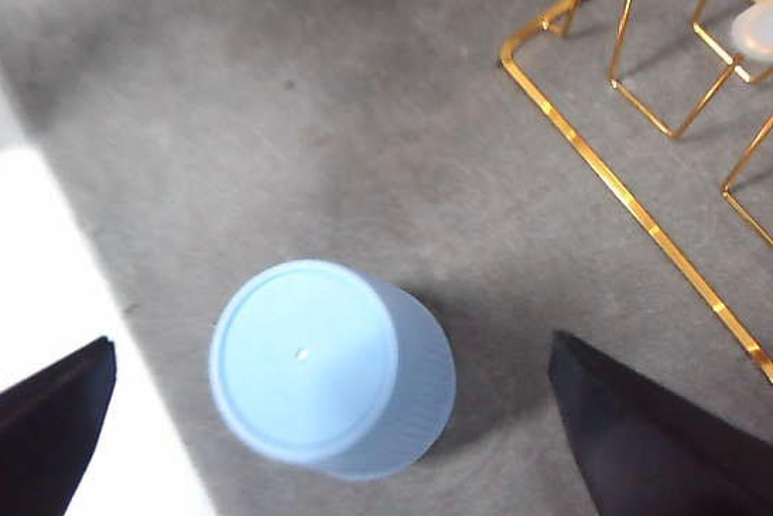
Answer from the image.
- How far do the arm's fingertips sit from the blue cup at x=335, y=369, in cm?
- 6.3 cm
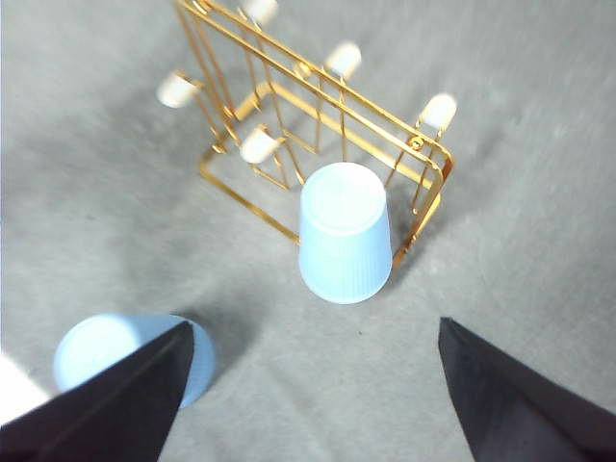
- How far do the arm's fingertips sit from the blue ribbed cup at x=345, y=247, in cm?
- 16.6 cm
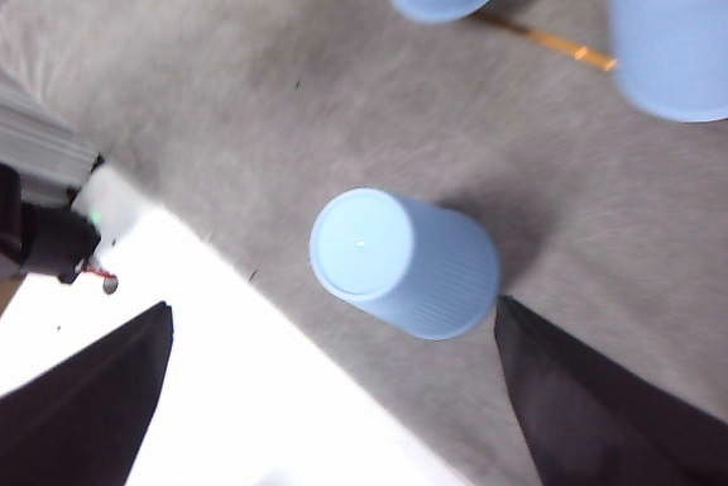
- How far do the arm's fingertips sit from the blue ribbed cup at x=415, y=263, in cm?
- 14.9 cm
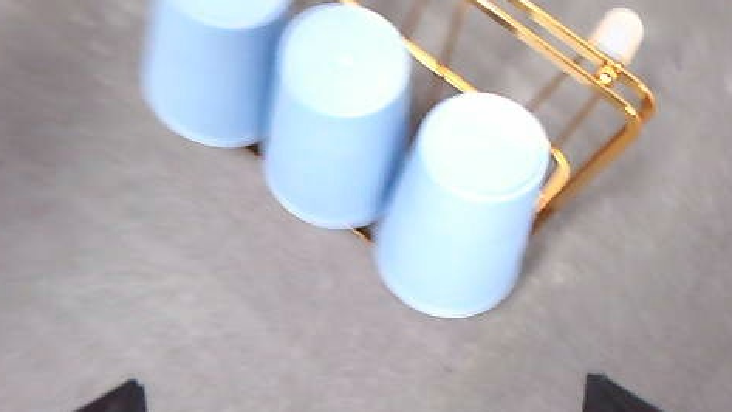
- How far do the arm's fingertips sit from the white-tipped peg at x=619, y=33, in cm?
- 26.5 cm
